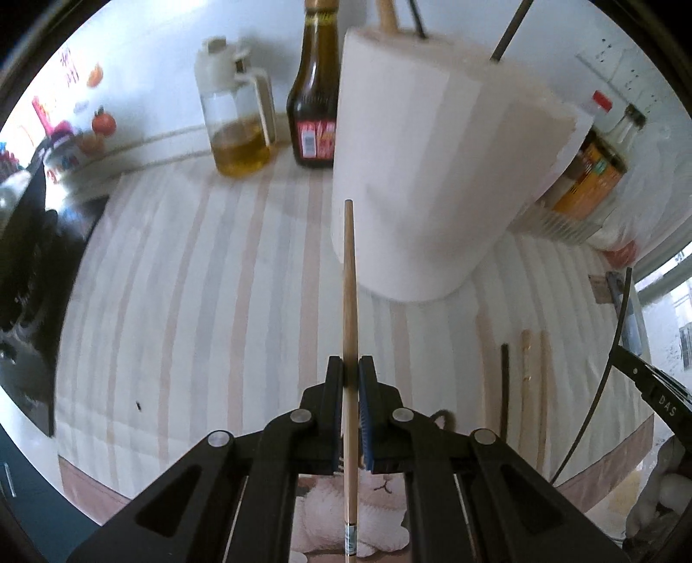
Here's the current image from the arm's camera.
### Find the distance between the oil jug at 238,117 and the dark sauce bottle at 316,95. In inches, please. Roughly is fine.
4

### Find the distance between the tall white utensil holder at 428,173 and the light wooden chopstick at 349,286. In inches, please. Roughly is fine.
3

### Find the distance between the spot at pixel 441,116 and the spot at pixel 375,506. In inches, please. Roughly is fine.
10

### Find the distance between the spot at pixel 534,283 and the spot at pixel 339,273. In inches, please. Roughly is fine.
9

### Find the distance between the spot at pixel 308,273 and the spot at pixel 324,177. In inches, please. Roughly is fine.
5

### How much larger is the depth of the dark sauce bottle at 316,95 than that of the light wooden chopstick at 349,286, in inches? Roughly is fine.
3

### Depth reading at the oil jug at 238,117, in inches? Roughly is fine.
9

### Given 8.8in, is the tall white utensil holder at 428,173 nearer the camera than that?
Yes

